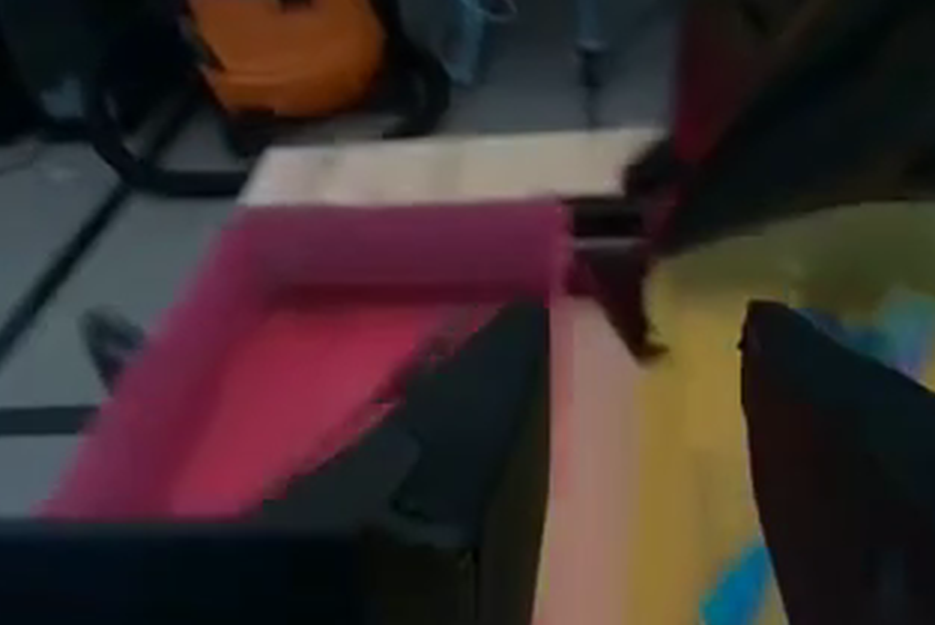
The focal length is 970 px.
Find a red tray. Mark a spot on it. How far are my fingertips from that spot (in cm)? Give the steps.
Where the fingertips would meet: pixel (669, 354), depth ≈ 11.0 cm
Red tray: pixel (330, 291), depth ≈ 54.1 cm
Forward = object depth - fingertip depth = 54.1 - 11.0 = 43.1 cm
Right of the fingertips ≈ -15.0 cm
Down from the fingertips ≈ 4.0 cm
Total distance = √(forward² + right² + down²) = √(43.1² + (-15.0)² + 4.0²) = 45.8 cm
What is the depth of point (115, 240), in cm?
220.5
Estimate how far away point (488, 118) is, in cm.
253.5
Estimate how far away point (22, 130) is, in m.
2.683
